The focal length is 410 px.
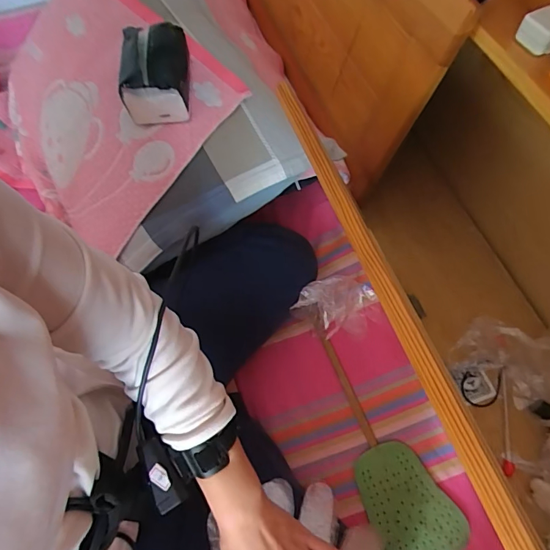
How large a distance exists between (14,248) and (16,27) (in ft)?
3.092

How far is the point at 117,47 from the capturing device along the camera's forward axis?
0.605m

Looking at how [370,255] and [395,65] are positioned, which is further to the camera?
[395,65]

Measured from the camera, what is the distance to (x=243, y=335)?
69.8 centimetres

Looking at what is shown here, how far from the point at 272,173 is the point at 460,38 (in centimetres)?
29.3

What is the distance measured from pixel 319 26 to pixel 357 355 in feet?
2.052

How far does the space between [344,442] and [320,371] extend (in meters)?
0.110

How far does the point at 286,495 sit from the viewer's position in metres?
0.513

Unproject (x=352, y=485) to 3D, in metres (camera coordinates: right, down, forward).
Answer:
(0.109, 0.298, 0.577)

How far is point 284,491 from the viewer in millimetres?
515

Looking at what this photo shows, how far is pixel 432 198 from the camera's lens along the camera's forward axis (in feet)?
2.547

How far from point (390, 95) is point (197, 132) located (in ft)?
1.001

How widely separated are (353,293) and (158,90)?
0.409 meters

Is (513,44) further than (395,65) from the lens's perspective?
No

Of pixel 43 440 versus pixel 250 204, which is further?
pixel 250 204

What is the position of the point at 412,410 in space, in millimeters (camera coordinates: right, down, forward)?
(203, 200, 602)

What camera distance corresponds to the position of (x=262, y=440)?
59.7 cm

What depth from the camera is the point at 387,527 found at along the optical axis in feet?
1.791

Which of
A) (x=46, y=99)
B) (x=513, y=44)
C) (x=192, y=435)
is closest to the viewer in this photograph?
(x=192, y=435)

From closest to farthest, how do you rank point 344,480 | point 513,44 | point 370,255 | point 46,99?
point 370,255, point 513,44, point 344,480, point 46,99

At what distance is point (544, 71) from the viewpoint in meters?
0.465

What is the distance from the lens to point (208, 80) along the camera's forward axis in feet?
1.992

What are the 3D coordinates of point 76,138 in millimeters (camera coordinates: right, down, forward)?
(-308, -212, 632)
